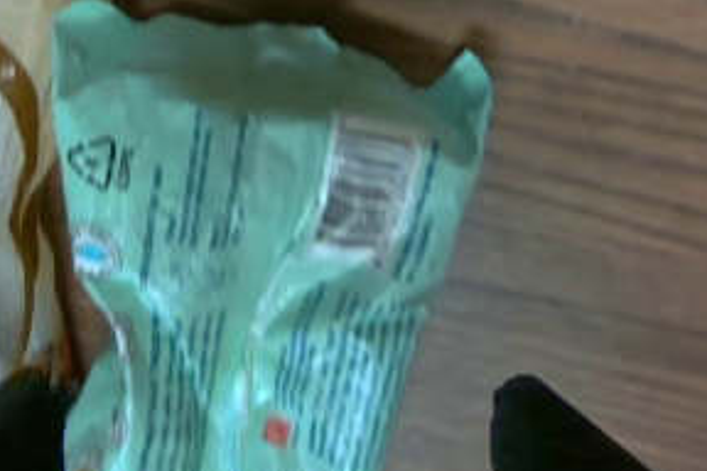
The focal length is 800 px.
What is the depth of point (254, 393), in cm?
16.0
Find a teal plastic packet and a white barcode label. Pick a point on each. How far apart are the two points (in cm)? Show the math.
Teal plastic packet: pixel (271, 170), depth ≈ 13.9 cm
White barcode label: pixel (374, 158), depth ≈ 13.8 cm
Offset across the image ≈ 1.8 cm
Depth offset = 13.9 − 13.8 = 0.1 cm
Straight-line distance = √(offset across the image² + depth offset²) = √(1.8² + 0.1²) = 1.8 cm
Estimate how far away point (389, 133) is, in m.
0.138
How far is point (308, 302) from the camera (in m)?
0.151
